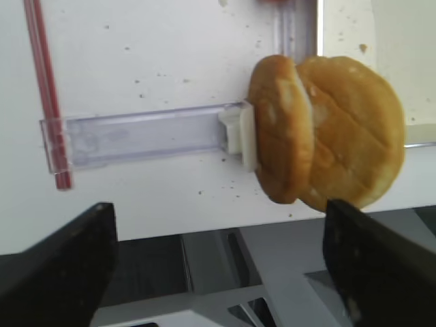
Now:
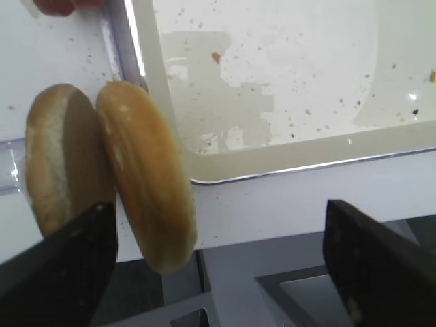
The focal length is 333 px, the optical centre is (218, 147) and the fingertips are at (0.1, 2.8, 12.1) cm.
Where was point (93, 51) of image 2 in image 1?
[263, 37]
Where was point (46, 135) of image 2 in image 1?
[298, 86]
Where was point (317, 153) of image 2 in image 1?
out of view
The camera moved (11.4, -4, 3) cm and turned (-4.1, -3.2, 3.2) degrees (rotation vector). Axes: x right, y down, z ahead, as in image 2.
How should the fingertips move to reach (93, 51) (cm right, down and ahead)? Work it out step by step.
Match in image 1: (263, 37)
Lens distortion: small
Without the rotation = (263, 37) rotated by (4.1, 3.2, -3.2) degrees = (276, 6)
Disparity in x = 276 − 93 = 183 px
Pixels from centre = 276 − 218 = 58 px
Depth = (focal length × move right − pixels from centre × move ahead) ÷ disparity = (333 × 11.4 − 58 × 3) ÷ 183 = (3796.2 − 174) ÷ 183 = 3622.2 ÷ 183 = 19.8 cm
Right of the camera = (x − centre x) × depth ÷ focal length = (93 − 218) × 19.8 ÷ 333 = -7.4 cm
Down from the camera = (y − centre y) × depth ÷ focal length = (51 − 147) × 19.8 ÷ 333 = -5.7 cm
From the fingertips = (right, down, depth) − fingertips = (-7.4, -5.7, 19.8) − (0.1, 2.8, 12.1) = (-7.5, -8.5, 7.7) cm
Between the fingers? no
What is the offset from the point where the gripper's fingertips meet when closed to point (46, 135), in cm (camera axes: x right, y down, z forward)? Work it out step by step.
Match in image 1: (298, 86)
Lens distortion: small
Without the rotation = (298, 86) rotated by (4.1, 3.2, -3.2) degrees = (315, 55)
Disparity in x = 315 − 46 = 269 px
Pixels from centre = 315 − 218 = 97 px
Depth = (focal length × move right − pixels from centre × move ahead) ÷ disparity = (333 × 11.4 − 97 × 3) ÷ 269 = (3796.2 − 291) ÷ 269 = 3505.2 ÷ 269 = 13.0 cm
Right of the camera = (x − centre x) × depth ÷ focal length = (46 − 218) × 13.0 ÷ 333 = -6.7 cm
Down from the camera = (y − centre y) × depth ÷ focal length = (135 − 147) × 13.0 ÷ 333 = -0.5 cm
From the fingertips = (right, down, depth) − fingertips = (-6.7, -0.5, 13.0) − (0.1, 2.8, 12.1) = (-6.8, -3.3, 0.9) cm
Between the fingers? no
